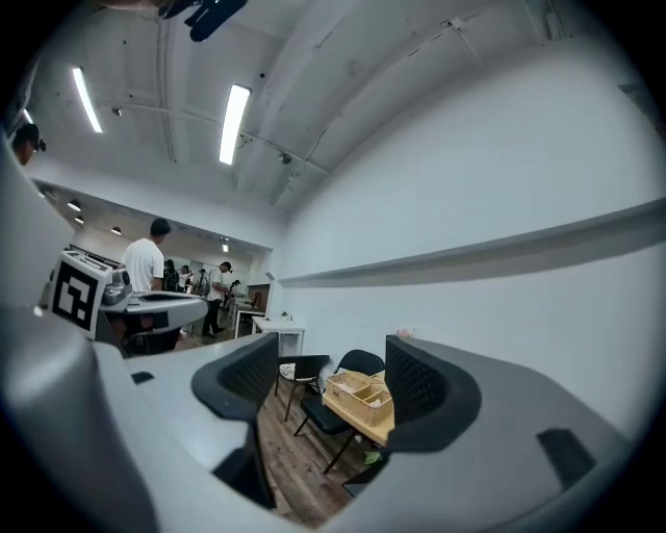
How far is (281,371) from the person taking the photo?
1.321 m

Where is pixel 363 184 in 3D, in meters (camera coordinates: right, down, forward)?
(0.312, -0.771, 1.465)

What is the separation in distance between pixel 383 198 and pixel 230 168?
3156mm

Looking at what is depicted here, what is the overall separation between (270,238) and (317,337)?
2.325m

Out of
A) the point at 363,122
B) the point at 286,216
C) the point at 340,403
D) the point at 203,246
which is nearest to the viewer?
the point at 340,403

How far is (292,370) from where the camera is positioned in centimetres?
136.5

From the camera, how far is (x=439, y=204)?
2.647 ft

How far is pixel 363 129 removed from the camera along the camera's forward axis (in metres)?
1.483

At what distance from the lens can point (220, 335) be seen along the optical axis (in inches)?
115.27

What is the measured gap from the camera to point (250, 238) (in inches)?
116.80

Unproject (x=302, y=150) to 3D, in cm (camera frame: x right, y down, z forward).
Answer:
(-44.9, -165.4, 202.7)

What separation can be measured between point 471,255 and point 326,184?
2.077m

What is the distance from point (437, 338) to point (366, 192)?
1322 mm

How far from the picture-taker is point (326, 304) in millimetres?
1776

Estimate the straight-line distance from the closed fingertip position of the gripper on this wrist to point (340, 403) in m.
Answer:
0.674

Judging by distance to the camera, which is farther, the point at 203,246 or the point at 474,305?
the point at 203,246

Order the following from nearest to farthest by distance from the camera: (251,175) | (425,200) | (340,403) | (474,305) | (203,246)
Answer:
(340,403)
(474,305)
(425,200)
(251,175)
(203,246)

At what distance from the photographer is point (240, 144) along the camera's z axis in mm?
1833

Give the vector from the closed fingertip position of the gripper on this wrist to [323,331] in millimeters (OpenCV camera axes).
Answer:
(-101, 744, 1589)

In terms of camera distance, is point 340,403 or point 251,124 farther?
point 251,124

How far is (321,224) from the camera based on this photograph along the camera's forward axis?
6.622ft

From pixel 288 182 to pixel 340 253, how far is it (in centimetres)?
175.5

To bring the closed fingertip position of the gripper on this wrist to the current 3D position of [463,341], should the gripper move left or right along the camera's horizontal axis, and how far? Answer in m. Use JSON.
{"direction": "right", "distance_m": 0.730}

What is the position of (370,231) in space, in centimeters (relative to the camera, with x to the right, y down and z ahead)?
(31.3, -24.5, 124.4)

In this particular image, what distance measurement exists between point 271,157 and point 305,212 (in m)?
1.073

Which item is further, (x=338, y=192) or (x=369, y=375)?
(x=338, y=192)

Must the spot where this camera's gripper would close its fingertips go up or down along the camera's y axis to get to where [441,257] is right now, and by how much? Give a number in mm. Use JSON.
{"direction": "up", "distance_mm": 78}
